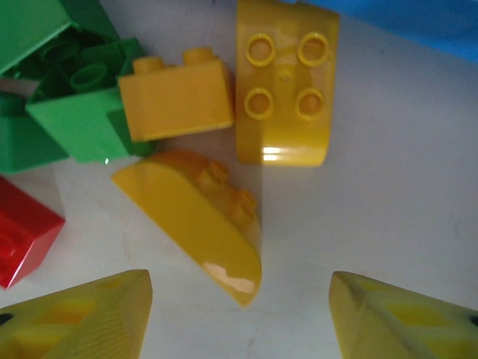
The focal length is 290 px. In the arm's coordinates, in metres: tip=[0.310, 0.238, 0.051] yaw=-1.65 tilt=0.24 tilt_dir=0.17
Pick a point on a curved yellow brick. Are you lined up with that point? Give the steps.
Curved yellow brick: pixel (195, 220)
Spot straight below the gripper: (242, 277)
Offset right in the picture ≈ -0.016 m
Offset up in the picture ≈ 0.020 m
Picture right, in the arm's axes = (cos(yaw), sin(yaw)) = (cos(-1.65), sin(-1.65)) = (-0.079, -0.997)
Picture up, in the arm's axes = (-sin(yaw), cos(yaw)) = (0.997, -0.079)
Move = offset right × picture right + offset up × picture up = -0.016 × (-0.079, -0.997) + 0.020 × (0.997, -0.079) = (0.021, 0.014) m
Target = tip + move = (0.310, 0.238) + (0.021, 0.014) = (0.331, 0.252) m
Distance to move = √(0.021² + 0.014²) = 0.025 m
Lined up (within 0.02 m)? 0.025 ≥ 0.02, so no
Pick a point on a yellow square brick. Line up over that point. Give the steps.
Yellow square brick: pixel (286, 82)
Spot straight below the gripper: (242, 277)
Offset right in the picture ≈ 0.013 m
Offset up in the picture ≈ 0.063 m
Picture right, in the arm's axes = (cos(yaw), sin(yaw)) = (cos(-1.65), sin(-1.65)) = (-0.079, -0.997)
Picture up, in the arm's axes = (-sin(yaw), cos(yaw)) = (0.997, -0.079)
Move = offset right × picture right + offset up × picture up = 0.013 × (-0.079, -0.997) + 0.063 × (0.997, -0.079) = (0.062, -0.018) m
Target = tip + move = (0.310, 0.238) + (0.062, -0.018) = (0.372, 0.220) m
Distance to move = √(0.062² + (-0.018)²) = 0.065 m
Lined up before moving (within 0.02 m)? 0.065 ≥ 0.02, so no
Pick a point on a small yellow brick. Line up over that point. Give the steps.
Small yellow brick: pixel (175, 98)
Spot straight below the gripper: (242, 277)
Offset right in the picture ≈ -0.020 m
Offset up in the picture ≈ 0.058 m
Picture right, in the arm's axes = (cos(yaw), sin(yaw)) = (cos(-1.65), sin(-1.65)) = (-0.079, -0.997)
Picture up, in the arm's axes = (-sin(yaw), cos(yaw)) = (0.997, -0.079)
Move = offset right × picture right + offset up × picture up = -0.020 × (-0.079, -0.997) + 0.058 × (0.997, -0.079) = (0.059, 0.015) m
Target = tip + move = (0.310, 0.238) + (0.059, 0.015) = (0.369, 0.253) m
Distance to move = √(0.059² + 0.015²) = 0.061 m
Lined up before moving (within 0.02 m)? 0.061 ≥ 0.02, so no
